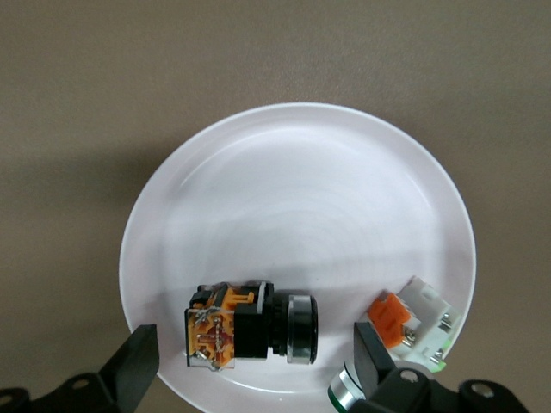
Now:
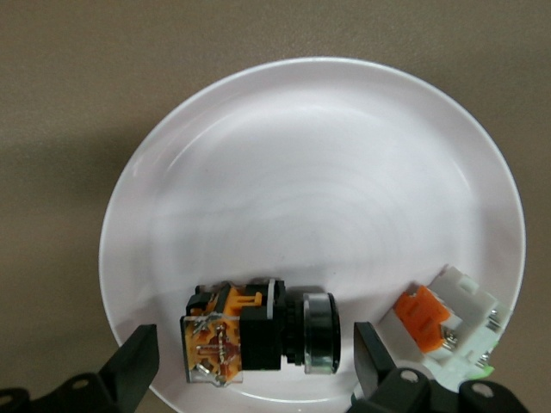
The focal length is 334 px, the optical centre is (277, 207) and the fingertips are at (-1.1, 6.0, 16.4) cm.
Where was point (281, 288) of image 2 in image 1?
[271, 290]
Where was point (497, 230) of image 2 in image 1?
[454, 249]
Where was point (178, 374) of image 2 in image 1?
[180, 360]
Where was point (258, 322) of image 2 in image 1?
[250, 316]
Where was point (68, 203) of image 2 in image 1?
[95, 210]
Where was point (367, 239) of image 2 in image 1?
[345, 251]
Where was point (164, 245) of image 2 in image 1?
[173, 249]
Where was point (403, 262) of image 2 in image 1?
[376, 272]
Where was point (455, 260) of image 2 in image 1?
[419, 272]
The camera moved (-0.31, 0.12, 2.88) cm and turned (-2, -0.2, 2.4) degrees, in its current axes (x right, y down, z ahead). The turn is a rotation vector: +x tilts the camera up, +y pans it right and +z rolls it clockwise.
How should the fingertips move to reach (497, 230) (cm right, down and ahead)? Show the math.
Match in image 1: (454, 249)
Lens distortion: small
Without the rotation = (454, 249) rotated by (2, 0.2, -2.4) degrees = (456, 230)
Disparity in x = 456 - 497 = -41 px
Pixels from centre = 456 - 277 = 179 px
Depth = (focal length * move right - pixels from centre * move ahead) / disparity = (334 * (-0.31) - 179 * 2.88) / (-41) = (-103.54 - 515.52) / (-41) = -619.06 / (-41) = 15.1 cm
Right of the camera = (x - centre x) * depth / focal length = (497 - 277) * 15.1 / 334 = 9.9 cm
Down from the camera = (y - centre y) * depth / focal length = (230 - 207) * 15.1 / 334 = 1.0 cm
Offset = (right, down, depth) - fingertips = (9.9, 1.0, 15.1) - (-1.1, 6.0, 16.4) = (11.0, -5.0, -1.3) cm
Between the fingers? no
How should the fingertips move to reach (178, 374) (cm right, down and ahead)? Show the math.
Match in image 1: (180, 360)
Lens distortion: small
Without the rotation = (180, 360) rotated by (2, 0.2, -2.4) degrees = (189, 350)
Disparity in y = 350 - 374 = -24 px
Pixels from centre = 350 - 207 = 143 px
Depth = (focal length * move down - pixels from centre * move ahead) / disparity = (334 * 0.12 - 143 * 2.88) / (-24) = (40.08 - 411.84) / (-24) = -371.76 / (-24) = 15.5 cm
Right of the camera = (x - centre x) * depth / focal length = (178 - 277) * 15.5 / 334 = -4.6 cm
Down from the camera = (y - centre y) * depth / focal length = (374 - 207) * 15.5 / 334 = 7.8 cm
Offset = (right, down, depth) - fingertips = (-4.6, 7.8, 15.5) - (-1.1, 6.0, 16.4) = (-3.5, 1.8, -0.9) cm
Between the fingers? maybe
